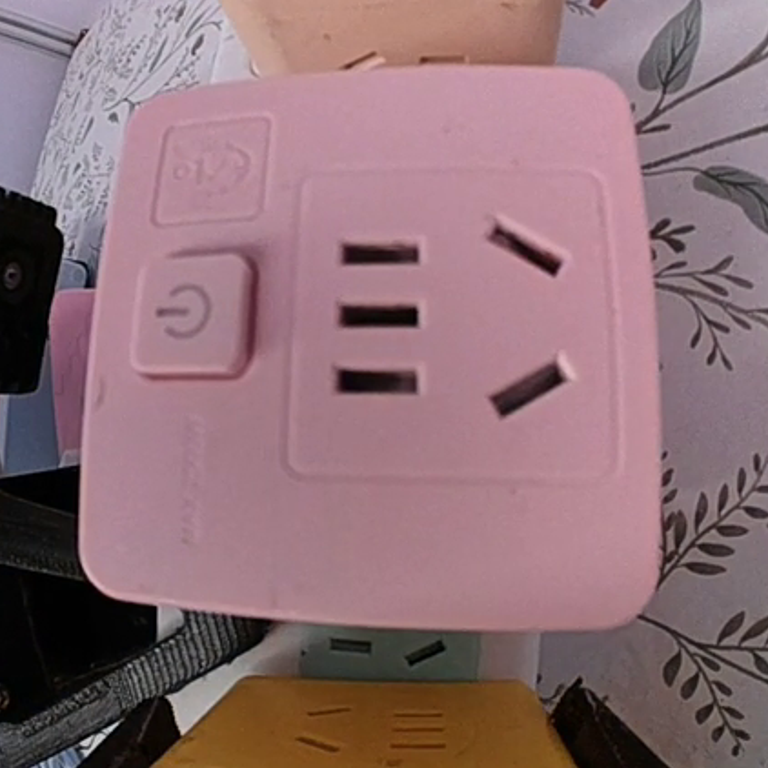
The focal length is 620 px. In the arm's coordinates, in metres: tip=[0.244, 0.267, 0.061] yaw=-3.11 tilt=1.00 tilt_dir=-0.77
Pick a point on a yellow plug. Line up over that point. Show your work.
Yellow plug: pixel (299, 765)
Spot straight below the gripper: (365, 730)
Offset right in the image: about 0.010 m (as if seen from straight overhead; perspective puts the point's pixel left of the landing spot)
Offset up in the image: about 0.001 m
Image right, in the arm's axes = (cos(yaw), sin(yaw)) = (cos(-3.11), sin(-3.11)) = (-1.000, -0.032)
Image up, in the arm's axes = (-sin(yaw), cos(yaw)) = (0.032, -1.000)
Move = offset right * image right + offset up * image up = 0.010 * (-1.000, -0.032) + 0.001 * (0.032, -1.000) = (-0.010, -0.001) m
Goal = tip + move = (0.244, 0.267) + (-0.010, -0.001) = (0.234, 0.266) m
Distance to move = sqrt((-0.010)^2 + (-0.001)^2) = 0.010 m
Lined up before moving (within 0.02 m)? 0.010 < 0.02, so yes
